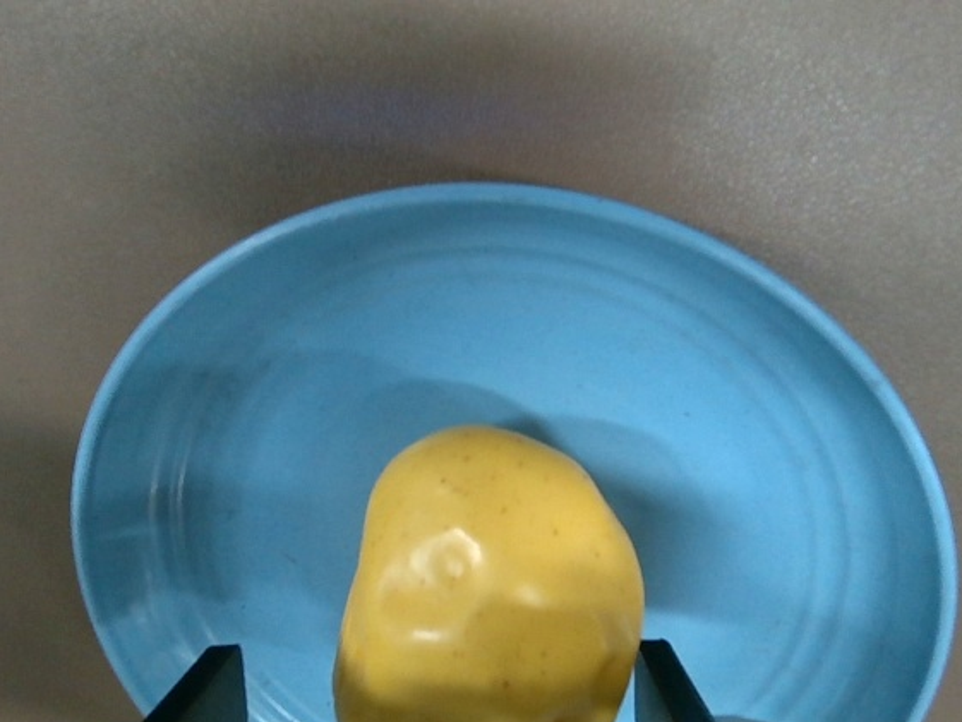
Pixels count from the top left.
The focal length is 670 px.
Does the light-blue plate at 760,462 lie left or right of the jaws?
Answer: right
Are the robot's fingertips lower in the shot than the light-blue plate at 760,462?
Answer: yes
